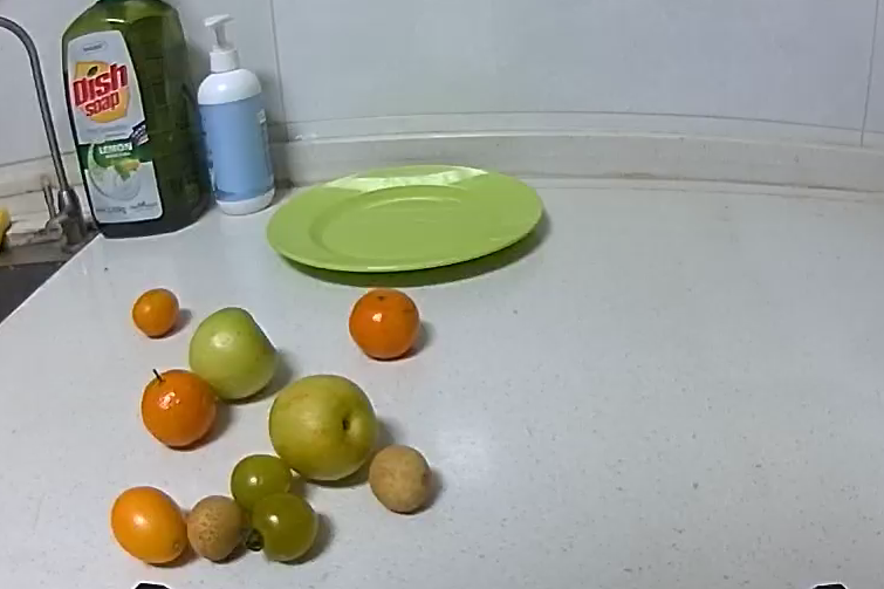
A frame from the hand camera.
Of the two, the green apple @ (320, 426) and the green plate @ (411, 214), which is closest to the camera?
the green apple

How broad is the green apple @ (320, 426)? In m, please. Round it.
0.05 m

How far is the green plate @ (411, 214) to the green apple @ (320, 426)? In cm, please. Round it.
34 cm

